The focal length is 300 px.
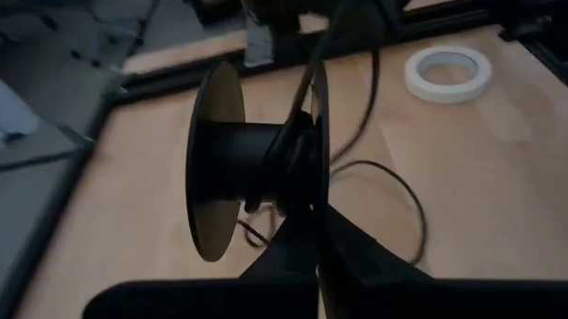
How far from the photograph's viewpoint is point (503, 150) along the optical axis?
1.149 feet

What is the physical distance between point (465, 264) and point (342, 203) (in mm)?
138

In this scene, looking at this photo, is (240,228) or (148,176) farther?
(148,176)

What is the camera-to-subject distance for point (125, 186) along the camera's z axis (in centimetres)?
45.4

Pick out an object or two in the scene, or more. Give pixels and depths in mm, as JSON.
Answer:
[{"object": "black spool", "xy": [253, 162], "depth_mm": 108}]

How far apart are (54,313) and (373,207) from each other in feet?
1.292

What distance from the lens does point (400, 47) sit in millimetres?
515

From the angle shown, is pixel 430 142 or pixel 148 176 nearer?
pixel 430 142

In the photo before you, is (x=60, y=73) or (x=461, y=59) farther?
(x=60, y=73)

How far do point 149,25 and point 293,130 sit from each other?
10.416 feet

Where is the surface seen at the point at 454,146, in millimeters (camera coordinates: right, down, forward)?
(211, -16, 368)

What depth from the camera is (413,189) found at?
0.345 meters

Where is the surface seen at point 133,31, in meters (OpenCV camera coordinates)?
(-1.289, -1.101, 2.597)

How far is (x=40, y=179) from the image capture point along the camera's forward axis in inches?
67.85

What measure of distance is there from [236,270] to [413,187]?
0.225m

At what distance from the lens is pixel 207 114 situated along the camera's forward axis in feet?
0.371

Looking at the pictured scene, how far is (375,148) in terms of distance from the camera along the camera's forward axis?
0.393 m

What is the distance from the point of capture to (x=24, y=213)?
5.151ft
